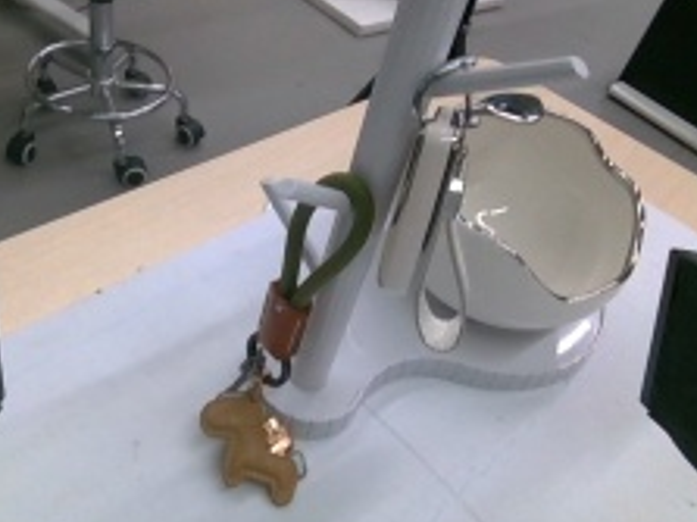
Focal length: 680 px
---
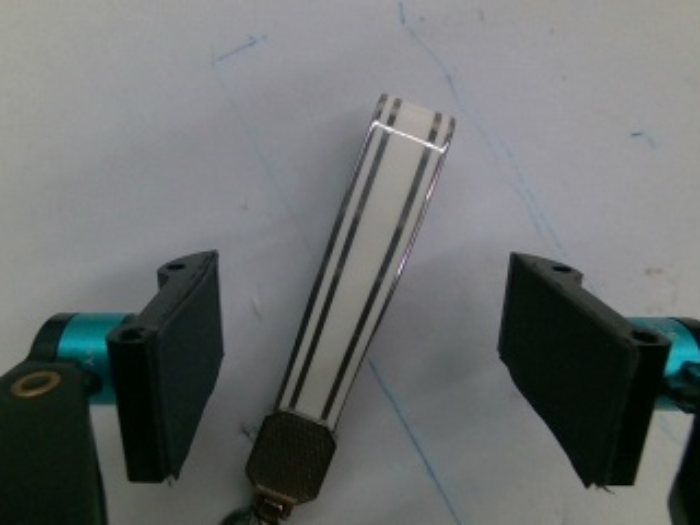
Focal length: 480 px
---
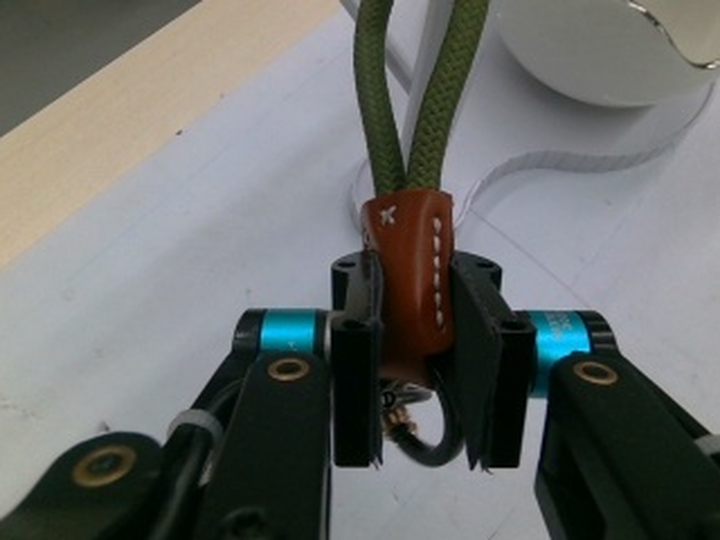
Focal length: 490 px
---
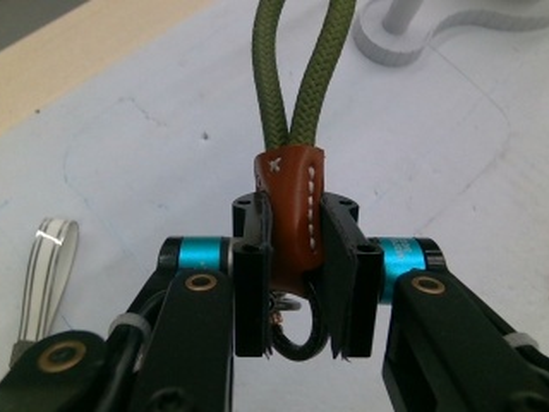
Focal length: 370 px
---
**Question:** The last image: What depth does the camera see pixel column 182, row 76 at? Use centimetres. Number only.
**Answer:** 28.0

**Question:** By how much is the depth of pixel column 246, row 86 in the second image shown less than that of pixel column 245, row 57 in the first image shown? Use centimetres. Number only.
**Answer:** 173.3

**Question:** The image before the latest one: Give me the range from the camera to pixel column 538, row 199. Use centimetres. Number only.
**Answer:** 25.6

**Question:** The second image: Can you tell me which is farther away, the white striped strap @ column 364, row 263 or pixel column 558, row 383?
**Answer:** white striped strap @ column 364, row 263

